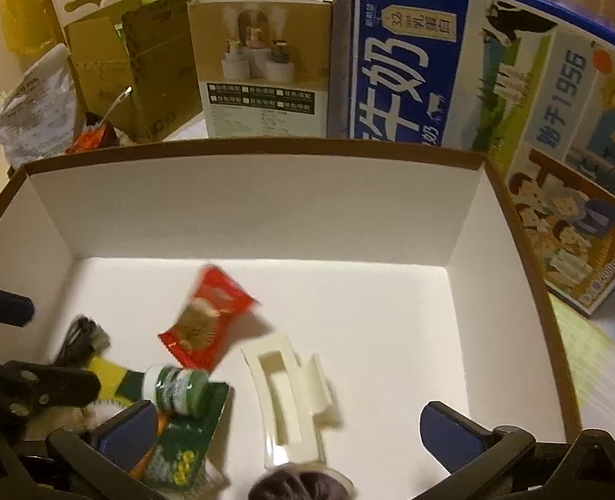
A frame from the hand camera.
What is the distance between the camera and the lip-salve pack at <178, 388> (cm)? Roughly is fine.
22 centimetres
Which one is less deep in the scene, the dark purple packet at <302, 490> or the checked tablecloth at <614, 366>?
The dark purple packet
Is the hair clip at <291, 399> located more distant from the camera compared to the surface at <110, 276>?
Nope
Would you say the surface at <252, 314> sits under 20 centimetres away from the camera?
Nope
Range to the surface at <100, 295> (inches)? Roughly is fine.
12 inches
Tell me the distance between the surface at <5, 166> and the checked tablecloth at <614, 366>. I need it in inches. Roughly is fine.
57 inches
